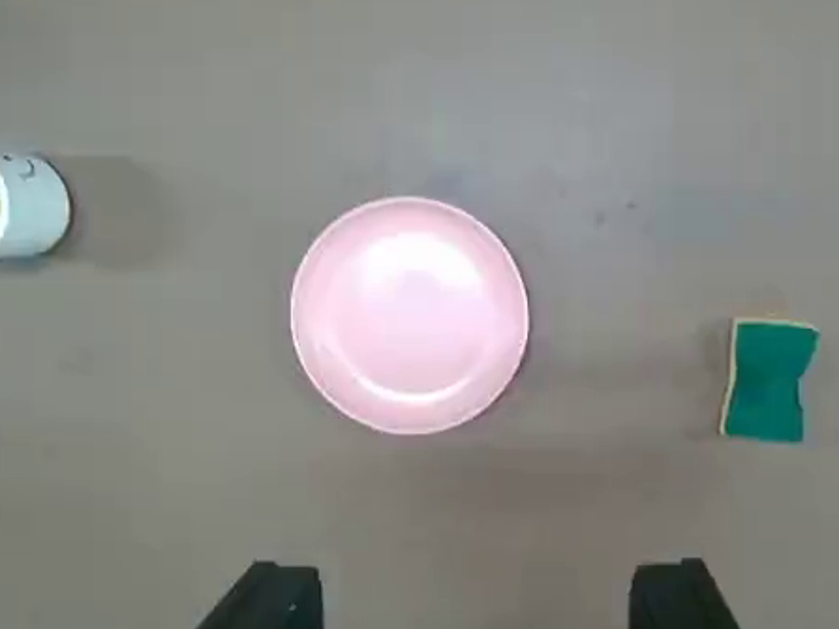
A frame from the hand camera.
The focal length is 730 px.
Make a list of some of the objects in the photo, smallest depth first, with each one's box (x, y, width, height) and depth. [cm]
- green sponge: [721, 317, 97, 126], 61.4 cm
- pink plate: [291, 197, 238, 237], 63.0 cm

